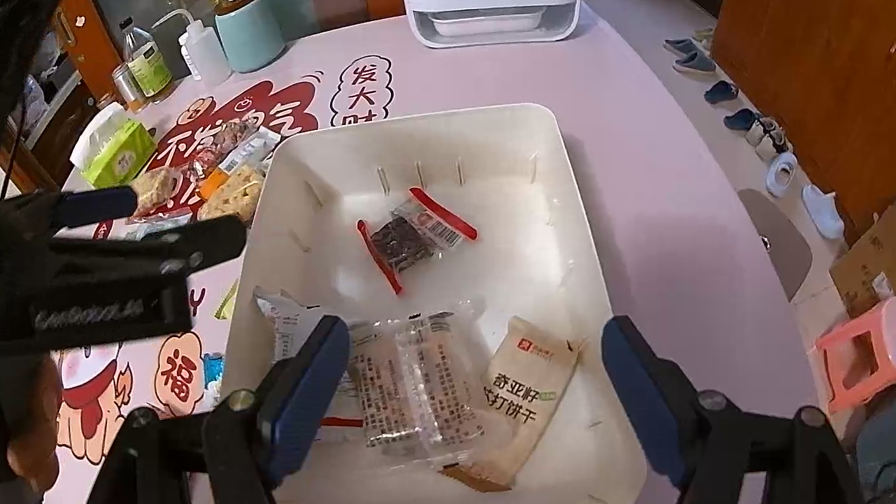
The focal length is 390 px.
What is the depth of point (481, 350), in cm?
28.4
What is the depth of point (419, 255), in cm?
32.9
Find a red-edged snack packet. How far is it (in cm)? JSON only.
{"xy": [422, 229], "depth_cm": 34.9}
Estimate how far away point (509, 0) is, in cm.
46.4
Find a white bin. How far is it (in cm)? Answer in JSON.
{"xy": [497, 165], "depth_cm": 36.6}
